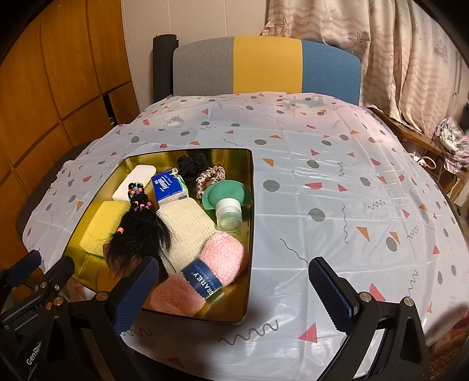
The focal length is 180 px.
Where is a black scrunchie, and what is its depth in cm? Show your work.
Pixel: (191, 167)
Endpoints: (178, 170), (207, 164)
Span in pixels = sqrt((207 - 178)^2 + (170 - 164)^2) = 30 px
True span: about 5.5 cm
Distance from the camera = focal length * true span / span in pixels = 180 * 5.5 / 30 = 33.0 cm
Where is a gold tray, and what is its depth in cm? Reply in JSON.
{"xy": [227, 306], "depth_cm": 18.7}
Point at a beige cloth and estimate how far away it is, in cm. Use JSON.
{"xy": [189, 224], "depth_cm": 24.2}
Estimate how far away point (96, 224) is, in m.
0.239
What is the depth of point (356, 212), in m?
0.283
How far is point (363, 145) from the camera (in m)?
0.431
